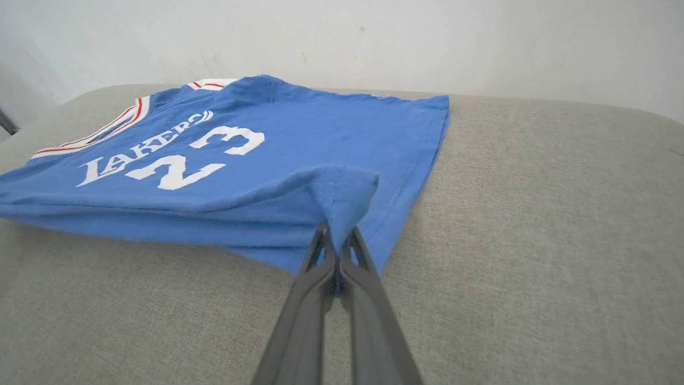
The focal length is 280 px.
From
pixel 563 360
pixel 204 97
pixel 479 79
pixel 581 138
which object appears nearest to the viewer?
pixel 563 360

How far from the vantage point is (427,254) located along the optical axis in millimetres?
200

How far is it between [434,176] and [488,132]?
0.334 ft

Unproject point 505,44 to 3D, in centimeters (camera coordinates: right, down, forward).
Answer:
(26.5, -24.0, 44.6)

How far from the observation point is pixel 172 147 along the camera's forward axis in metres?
0.308

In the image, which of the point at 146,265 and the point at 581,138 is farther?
the point at 581,138

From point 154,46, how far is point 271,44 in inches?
13.44

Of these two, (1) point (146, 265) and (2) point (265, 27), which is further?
(2) point (265, 27)

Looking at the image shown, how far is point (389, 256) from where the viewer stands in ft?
0.665

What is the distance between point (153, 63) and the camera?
72.0cm

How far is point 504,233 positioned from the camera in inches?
8.13

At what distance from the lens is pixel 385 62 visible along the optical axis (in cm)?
52.9

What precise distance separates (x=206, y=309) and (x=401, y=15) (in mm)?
503

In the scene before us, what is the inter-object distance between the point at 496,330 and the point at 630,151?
25.1cm

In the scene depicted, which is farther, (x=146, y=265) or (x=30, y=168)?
(x=30, y=168)

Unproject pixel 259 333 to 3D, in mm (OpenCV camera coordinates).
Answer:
(-54, 93, 181)

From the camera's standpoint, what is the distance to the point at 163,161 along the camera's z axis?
283 mm

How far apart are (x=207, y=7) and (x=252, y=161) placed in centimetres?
49.1

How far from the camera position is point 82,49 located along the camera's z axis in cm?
74.5

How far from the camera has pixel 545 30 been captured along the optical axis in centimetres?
41.5

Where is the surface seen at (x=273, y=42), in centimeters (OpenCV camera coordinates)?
(-14.3, -31.1, 57.3)

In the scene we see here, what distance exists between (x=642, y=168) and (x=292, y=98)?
387mm

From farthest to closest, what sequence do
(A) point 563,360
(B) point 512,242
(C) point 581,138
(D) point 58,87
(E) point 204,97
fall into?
(D) point 58,87, (E) point 204,97, (C) point 581,138, (B) point 512,242, (A) point 563,360
